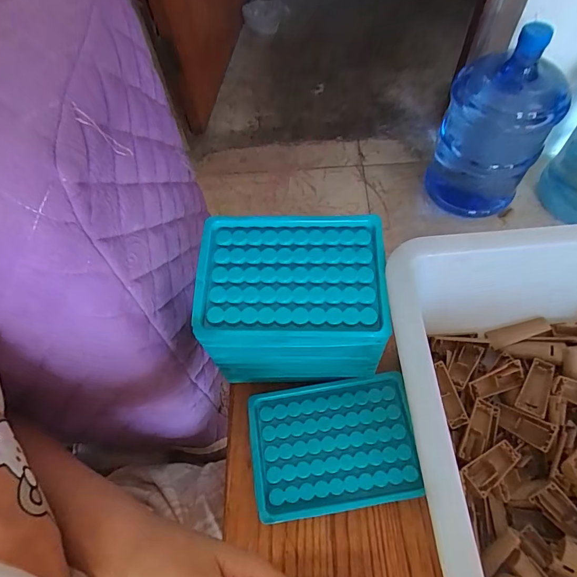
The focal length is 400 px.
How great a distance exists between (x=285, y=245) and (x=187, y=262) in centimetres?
11.5

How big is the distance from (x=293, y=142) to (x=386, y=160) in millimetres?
291

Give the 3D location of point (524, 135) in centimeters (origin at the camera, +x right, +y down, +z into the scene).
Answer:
(46.6, -30.1, 78.0)

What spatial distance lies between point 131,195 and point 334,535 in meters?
0.289

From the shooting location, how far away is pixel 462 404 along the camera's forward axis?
1.023 ft

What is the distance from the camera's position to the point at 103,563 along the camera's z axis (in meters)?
0.224

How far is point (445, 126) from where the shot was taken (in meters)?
0.963

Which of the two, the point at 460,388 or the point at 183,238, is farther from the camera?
the point at 183,238

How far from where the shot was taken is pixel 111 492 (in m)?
0.255

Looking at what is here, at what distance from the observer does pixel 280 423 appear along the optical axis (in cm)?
32.6

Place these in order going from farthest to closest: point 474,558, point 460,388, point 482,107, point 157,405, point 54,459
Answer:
point 482,107 → point 157,405 → point 460,388 → point 54,459 → point 474,558

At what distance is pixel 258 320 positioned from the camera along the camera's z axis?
0.876 ft

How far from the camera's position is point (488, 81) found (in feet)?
2.768

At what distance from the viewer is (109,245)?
235mm

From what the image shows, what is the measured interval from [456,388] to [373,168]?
974 millimetres

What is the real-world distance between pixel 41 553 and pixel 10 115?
226mm

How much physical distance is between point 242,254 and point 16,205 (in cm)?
14.0

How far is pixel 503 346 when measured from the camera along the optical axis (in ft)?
1.117

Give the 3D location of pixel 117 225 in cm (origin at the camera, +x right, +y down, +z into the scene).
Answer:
(-10.3, -3.8, 24.0)

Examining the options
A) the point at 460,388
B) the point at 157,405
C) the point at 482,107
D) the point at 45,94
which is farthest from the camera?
the point at 482,107

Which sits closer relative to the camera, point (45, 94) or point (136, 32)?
point (45, 94)

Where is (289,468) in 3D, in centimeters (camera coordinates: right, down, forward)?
(0.1, 14.2, 31.0)
